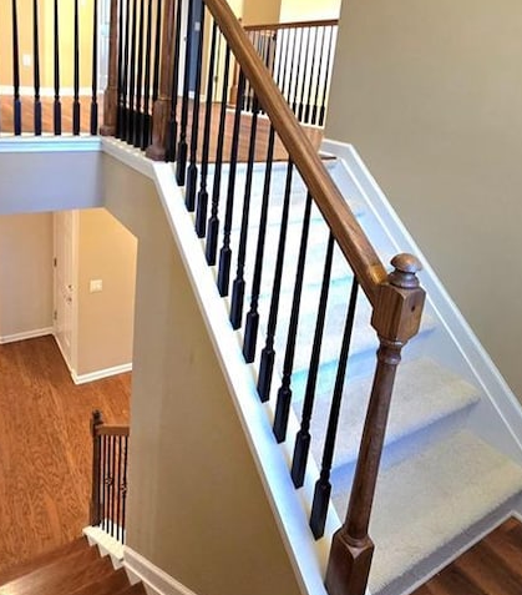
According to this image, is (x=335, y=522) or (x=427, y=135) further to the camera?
(x=427, y=135)

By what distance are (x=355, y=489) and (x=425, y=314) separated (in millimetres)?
1253

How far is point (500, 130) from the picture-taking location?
2120 mm

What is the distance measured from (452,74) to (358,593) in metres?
2.03

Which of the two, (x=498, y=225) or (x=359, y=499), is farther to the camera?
(x=498, y=225)

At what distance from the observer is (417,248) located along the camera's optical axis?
2.49 metres

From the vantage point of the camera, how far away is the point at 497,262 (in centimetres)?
217

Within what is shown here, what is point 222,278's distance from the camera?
1.85 metres

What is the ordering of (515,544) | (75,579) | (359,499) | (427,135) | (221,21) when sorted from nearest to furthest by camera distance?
(359,499) < (221,21) < (515,544) < (427,135) < (75,579)

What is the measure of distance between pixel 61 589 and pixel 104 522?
1080 millimetres

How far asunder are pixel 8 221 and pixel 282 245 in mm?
5263

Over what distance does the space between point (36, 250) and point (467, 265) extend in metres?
5.36

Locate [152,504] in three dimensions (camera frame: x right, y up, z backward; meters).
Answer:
(-0.54, -1.01, -2.55)

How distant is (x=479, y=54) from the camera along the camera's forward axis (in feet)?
7.13

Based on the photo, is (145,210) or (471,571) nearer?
(471,571)

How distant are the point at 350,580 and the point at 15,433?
4352 mm

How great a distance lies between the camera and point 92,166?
271cm

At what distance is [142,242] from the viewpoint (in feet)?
7.73

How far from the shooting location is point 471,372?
7.48ft

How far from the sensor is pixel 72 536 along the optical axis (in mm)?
3953

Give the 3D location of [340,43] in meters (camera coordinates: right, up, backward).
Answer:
(0.42, 1.36, -2.73)

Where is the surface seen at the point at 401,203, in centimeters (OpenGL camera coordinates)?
(67, 46, -254)

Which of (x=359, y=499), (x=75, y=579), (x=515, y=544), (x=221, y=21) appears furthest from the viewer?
(x=75, y=579)
